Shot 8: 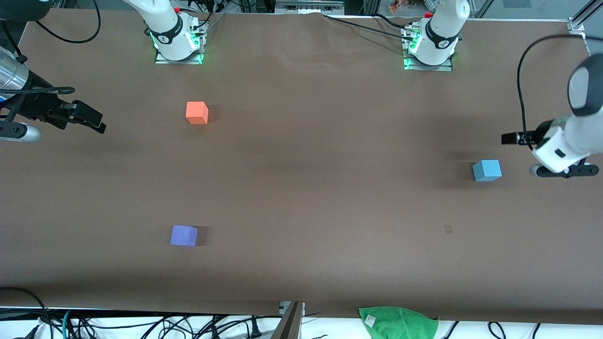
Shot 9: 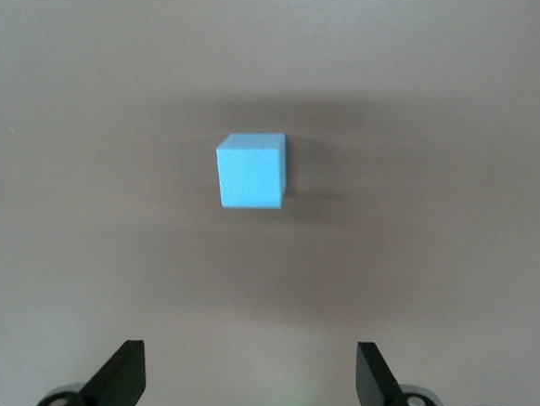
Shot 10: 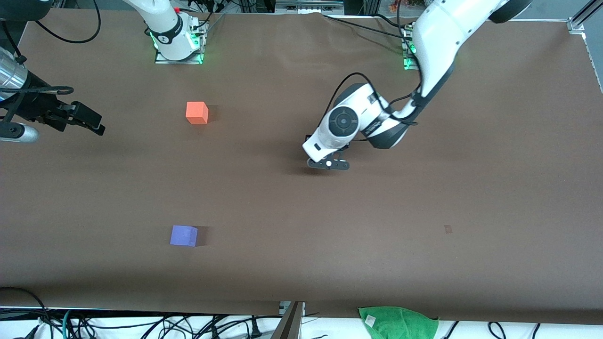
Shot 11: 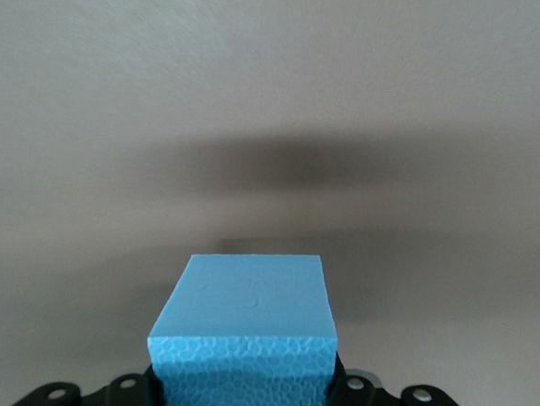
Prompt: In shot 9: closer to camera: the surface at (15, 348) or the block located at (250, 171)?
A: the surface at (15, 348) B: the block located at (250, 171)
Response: B

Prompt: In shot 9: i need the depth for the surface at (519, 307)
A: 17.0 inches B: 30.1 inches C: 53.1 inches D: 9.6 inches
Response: A

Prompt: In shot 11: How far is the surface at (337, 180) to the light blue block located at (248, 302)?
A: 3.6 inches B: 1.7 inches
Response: A

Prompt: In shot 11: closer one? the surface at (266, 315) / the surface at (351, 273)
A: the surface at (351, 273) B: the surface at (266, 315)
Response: B

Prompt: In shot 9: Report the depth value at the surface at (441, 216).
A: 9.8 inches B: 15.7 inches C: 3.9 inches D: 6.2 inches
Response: B

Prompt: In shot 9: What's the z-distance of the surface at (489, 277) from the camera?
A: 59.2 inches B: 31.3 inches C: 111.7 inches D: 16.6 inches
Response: D

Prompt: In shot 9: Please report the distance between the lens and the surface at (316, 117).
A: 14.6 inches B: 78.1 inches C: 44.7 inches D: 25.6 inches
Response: A

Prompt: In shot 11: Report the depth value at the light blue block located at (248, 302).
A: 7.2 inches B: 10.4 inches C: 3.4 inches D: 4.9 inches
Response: D

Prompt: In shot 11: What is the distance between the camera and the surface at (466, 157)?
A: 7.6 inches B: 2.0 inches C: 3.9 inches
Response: A

